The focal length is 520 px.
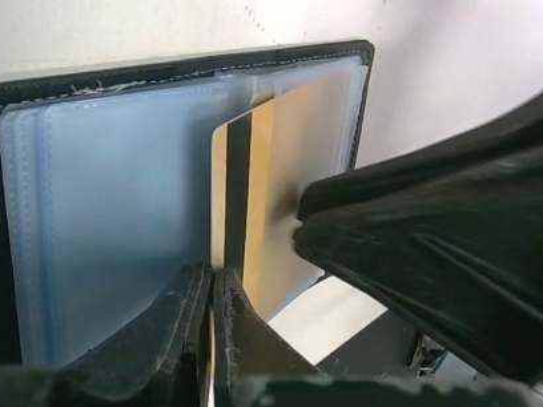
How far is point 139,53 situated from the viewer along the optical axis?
12.4 cm

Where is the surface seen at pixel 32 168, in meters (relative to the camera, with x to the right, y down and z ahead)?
(-0.051, -0.008, 0.107)

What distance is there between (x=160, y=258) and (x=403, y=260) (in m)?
0.072

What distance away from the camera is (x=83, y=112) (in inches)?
4.45

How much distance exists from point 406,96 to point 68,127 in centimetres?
17.6

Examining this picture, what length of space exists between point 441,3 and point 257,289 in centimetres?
15.8

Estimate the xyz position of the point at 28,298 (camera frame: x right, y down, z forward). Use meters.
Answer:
(-0.057, 0.022, 0.117)

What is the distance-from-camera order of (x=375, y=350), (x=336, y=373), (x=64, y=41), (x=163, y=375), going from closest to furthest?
(x=163, y=375)
(x=64, y=41)
(x=336, y=373)
(x=375, y=350)

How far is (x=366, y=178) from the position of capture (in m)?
0.174

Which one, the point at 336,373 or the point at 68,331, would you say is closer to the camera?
the point at 68,331

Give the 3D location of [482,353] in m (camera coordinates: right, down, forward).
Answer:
(0.064, 0.046, 0.162)

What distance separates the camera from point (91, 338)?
0.446ft

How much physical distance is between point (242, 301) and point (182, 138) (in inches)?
1.94

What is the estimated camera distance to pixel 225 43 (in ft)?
0.476

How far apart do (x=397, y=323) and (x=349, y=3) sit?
9.73 inches

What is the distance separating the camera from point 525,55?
14.56 inches

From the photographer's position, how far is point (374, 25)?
0.669 ft

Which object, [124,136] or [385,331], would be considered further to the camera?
[385,331]

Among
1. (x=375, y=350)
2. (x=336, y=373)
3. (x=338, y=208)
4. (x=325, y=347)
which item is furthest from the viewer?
(x=375, y=350)

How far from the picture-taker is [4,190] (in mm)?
104

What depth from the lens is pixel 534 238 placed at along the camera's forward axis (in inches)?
5.83

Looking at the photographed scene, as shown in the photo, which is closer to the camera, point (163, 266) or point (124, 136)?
point (124, 136)

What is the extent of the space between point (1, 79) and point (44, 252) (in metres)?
0.040
